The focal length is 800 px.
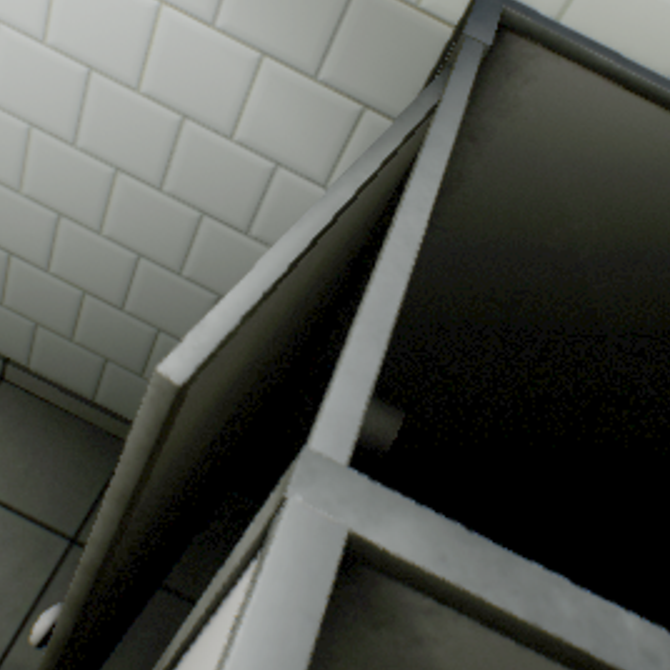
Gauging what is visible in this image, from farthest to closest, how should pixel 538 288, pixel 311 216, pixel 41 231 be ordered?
pixel 41 231 → pixel 538 288 → pixel 311 216

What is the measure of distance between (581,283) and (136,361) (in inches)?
55.6

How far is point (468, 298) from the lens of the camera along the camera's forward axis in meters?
1.86

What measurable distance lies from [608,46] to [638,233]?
1.25 feet

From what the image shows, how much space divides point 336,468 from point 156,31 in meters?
1.38

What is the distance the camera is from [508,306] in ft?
6.04

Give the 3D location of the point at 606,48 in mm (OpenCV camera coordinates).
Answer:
(493, -528, 1417)

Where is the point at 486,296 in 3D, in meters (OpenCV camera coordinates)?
(0.34, -0.10, 1.84)

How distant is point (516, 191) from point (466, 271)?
0.80 ft

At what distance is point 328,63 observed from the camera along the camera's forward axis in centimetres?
165

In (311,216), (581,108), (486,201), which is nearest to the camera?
(311,216)

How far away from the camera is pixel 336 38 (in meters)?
1.61

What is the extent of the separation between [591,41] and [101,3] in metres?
1.05

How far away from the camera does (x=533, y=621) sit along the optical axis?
0.64 m

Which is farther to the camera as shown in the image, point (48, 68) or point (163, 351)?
point (163, 351)

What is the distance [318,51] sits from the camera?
1639mm

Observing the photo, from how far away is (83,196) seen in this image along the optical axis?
211cm

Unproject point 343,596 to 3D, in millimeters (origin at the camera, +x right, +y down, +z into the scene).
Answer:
(6, 211, 698)

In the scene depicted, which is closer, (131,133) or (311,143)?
(311,143)

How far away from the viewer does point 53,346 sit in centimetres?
260

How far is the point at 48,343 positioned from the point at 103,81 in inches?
41.5

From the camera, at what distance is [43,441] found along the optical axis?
2.70 metres
